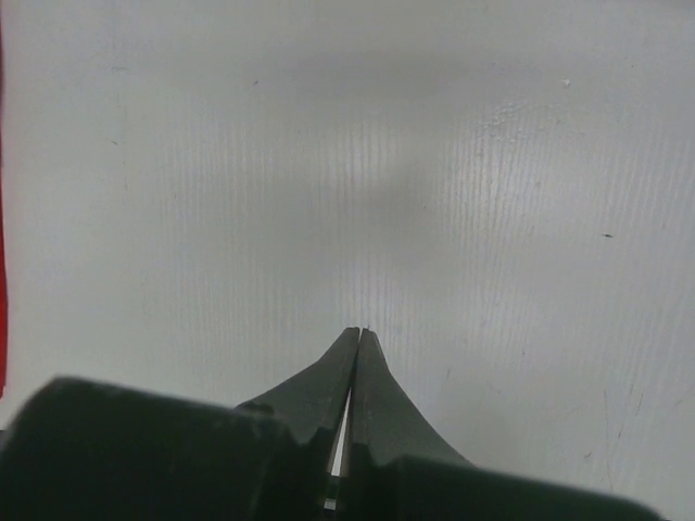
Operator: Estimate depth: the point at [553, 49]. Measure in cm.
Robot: About 20.2 cm.
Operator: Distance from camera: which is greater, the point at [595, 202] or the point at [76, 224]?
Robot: The point at [76, 224].
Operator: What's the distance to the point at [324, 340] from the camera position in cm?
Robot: About 26.4 cm.
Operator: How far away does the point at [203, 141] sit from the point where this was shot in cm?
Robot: About 24.3 cm.
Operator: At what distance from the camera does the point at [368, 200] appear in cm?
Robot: About 23.9 cm.
